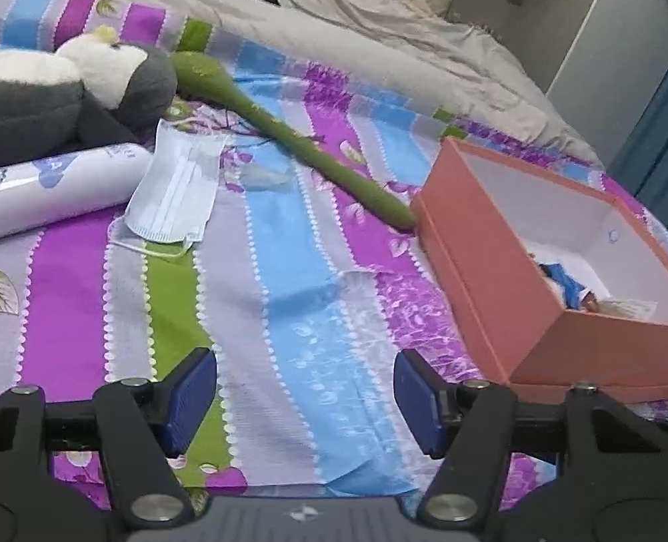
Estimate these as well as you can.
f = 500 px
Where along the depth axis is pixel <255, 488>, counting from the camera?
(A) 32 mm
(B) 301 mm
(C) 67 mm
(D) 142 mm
B

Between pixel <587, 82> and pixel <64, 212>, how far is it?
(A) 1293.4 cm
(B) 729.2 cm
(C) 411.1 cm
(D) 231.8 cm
D

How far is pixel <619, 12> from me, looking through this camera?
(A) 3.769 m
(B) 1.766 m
B

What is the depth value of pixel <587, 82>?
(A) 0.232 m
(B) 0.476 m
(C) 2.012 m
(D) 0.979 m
C

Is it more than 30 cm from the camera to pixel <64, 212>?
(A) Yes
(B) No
A

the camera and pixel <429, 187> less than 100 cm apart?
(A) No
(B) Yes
B

